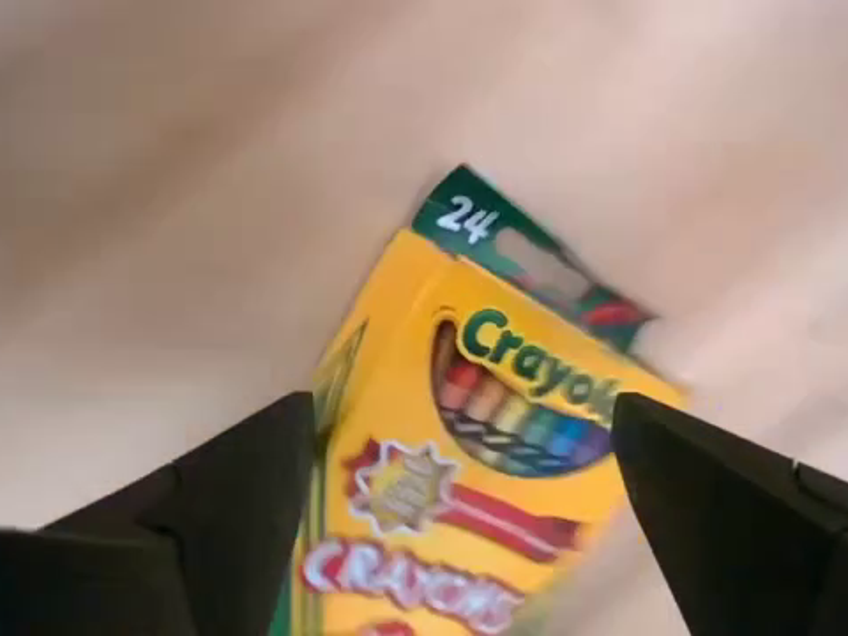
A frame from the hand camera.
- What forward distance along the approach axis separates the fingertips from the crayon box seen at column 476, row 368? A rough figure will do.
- 2cm in the pointing direction.
